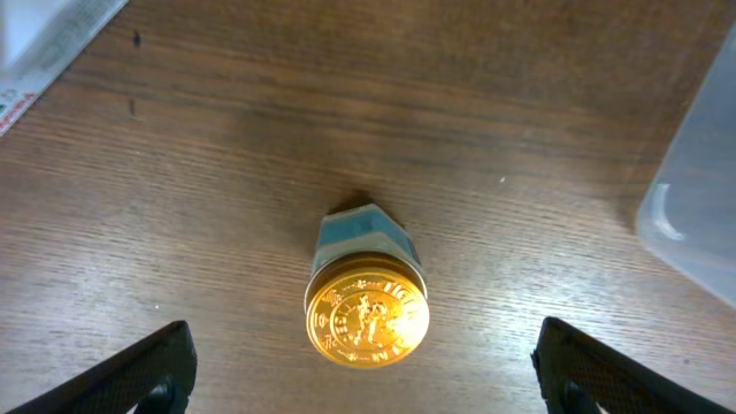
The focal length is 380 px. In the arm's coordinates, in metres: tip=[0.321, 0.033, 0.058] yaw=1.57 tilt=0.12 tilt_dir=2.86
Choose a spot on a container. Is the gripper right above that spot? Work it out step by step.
Container: at (685, 220)
Spot straight below the gripper: (364, 300)
Error right in the image ≈ 0.147 m
Error up in the image ≈ 0.005 m
Image right, in the arm's axes = (cos(yaw), sin(yaw)) = (cos(1.57), sin(1.57)) = (0.001, 1.000)
Image up, in the arm's axes = (-sin(yaw), cos(yaw)) = (-1.000, 0.001)
Move = error right · image right + error up · image up = 0.147 · (0.001, 1.000) + 0.005 · (-1.000, 0.001) = (-0.005, 0.147) m
Target = tip + move = (0.321, 0.033) + (-0.005, 0.147) = (0.316, 0.180) m
Length of the move = √((-0.005)² + 0.147²) = 0.147 m
Lined up (within 0.02 m)? 0.147 ≥ 0.02, so no
